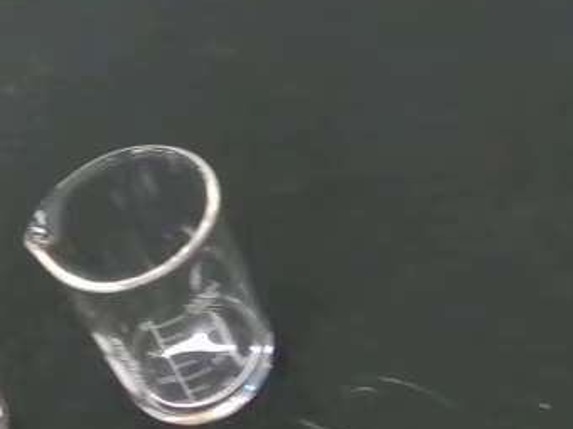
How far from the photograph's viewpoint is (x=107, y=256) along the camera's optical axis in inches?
15.82

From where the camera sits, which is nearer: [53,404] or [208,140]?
[53,404]

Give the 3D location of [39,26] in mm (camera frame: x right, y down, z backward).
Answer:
(-150, -115, -618)

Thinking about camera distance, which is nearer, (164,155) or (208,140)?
(164,155)

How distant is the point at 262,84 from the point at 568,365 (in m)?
0.223

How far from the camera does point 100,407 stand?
434 mm

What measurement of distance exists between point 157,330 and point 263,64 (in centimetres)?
22.1

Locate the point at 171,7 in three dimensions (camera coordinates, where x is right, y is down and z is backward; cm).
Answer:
(-6.8, -12.3, -60.0)

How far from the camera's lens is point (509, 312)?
16.54 inches

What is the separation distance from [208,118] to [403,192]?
11.9 cm

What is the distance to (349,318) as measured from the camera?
435mm

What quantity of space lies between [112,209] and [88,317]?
45 mm

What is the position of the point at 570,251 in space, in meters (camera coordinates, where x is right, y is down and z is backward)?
(0.118, 0.015, -0.433)

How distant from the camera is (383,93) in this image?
51.6 cm

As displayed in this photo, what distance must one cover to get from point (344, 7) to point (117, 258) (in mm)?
230

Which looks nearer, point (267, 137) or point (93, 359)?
point (93, 359)

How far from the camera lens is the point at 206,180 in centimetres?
37.5

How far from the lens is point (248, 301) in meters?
0.403

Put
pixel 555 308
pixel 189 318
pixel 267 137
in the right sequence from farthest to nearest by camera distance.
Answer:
pixel 267 137 > pixel 555 308 > pixel 189 318

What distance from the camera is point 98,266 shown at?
398 millimetres

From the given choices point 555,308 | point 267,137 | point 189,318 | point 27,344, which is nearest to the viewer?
point 189,318

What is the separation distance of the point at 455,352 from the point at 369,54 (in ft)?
0.614

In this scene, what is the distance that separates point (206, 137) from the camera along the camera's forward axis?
52.4 cm
